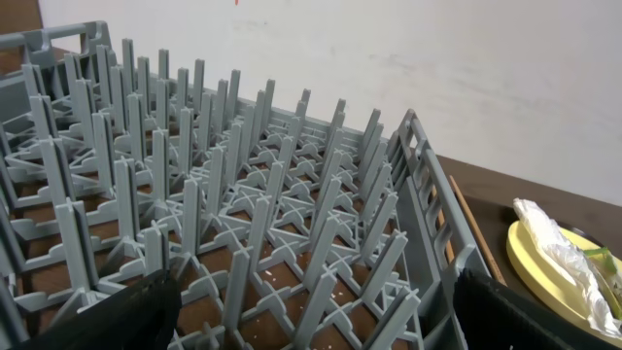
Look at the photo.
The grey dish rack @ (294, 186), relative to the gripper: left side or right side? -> Left.
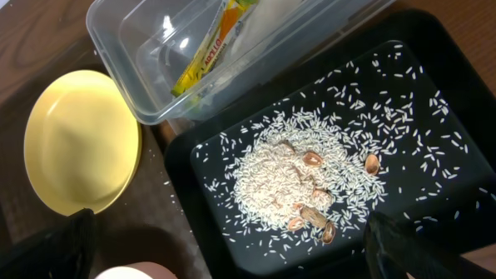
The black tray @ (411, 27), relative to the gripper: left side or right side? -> Right.
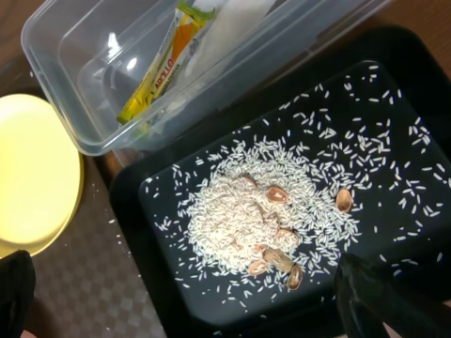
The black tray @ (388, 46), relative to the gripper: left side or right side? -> Right.
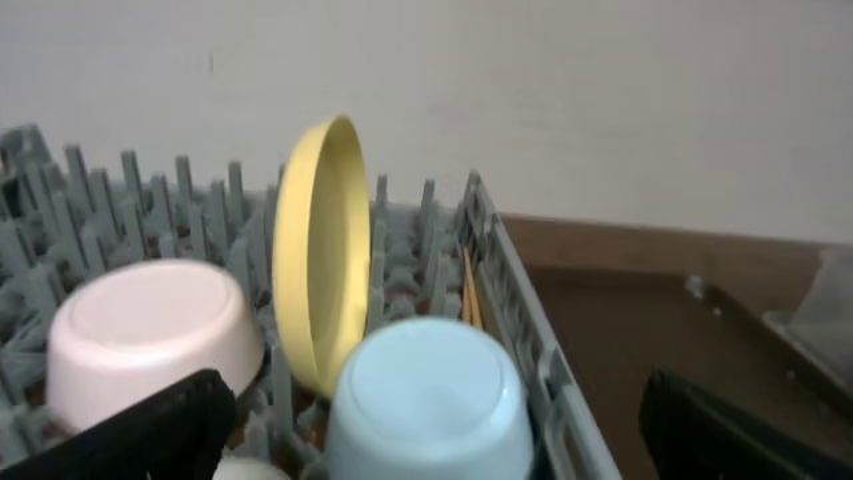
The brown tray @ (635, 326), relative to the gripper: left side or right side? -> Right.
